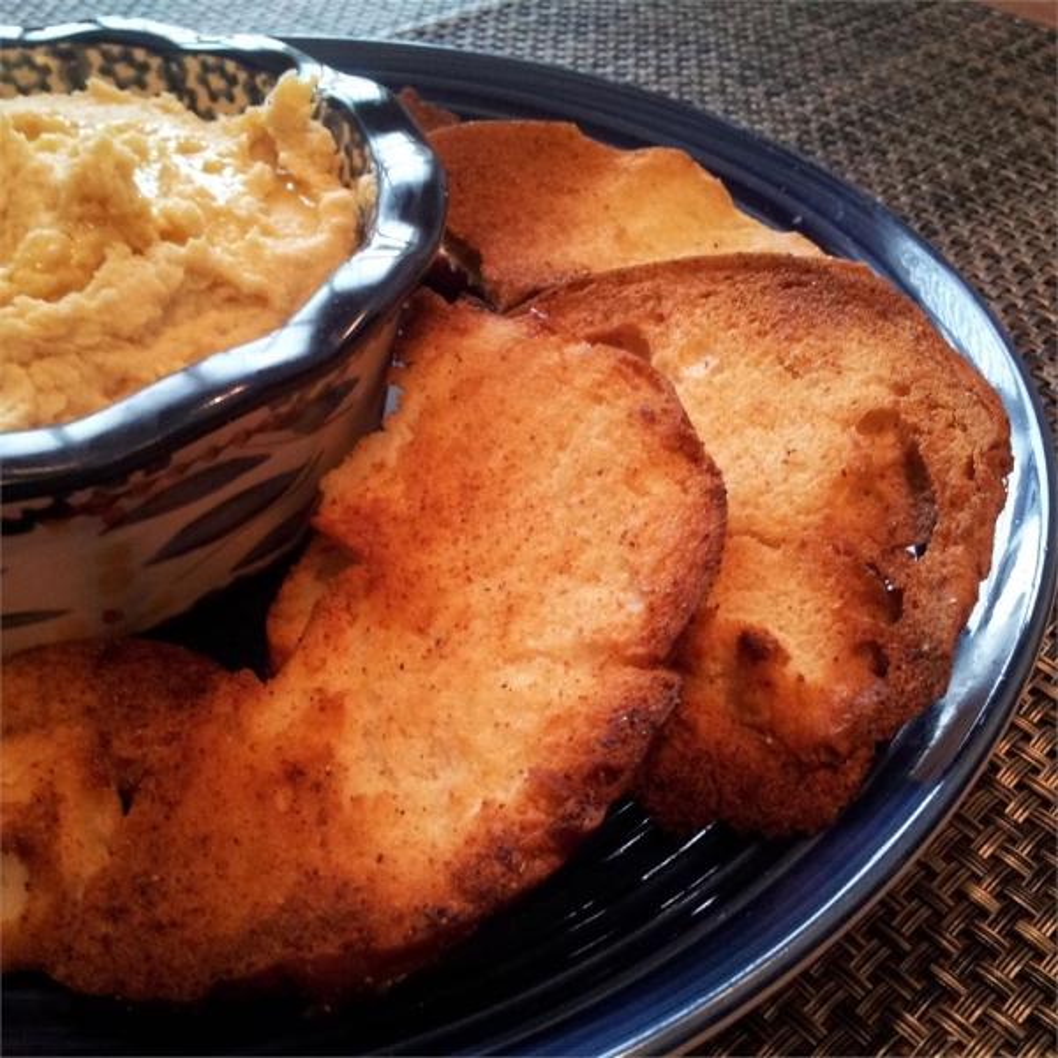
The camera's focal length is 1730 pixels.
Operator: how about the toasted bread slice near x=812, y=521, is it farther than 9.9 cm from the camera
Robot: yep
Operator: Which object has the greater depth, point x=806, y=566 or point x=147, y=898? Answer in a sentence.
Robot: The farther one is point x=806, y=566.
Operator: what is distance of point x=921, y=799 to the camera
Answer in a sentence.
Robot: Point x=921, y=799 sits about 22 cm away.
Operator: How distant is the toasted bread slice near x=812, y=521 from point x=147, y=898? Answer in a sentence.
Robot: They're about 10 cm apart.
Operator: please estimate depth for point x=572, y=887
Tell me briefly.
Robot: Around 22 cm.
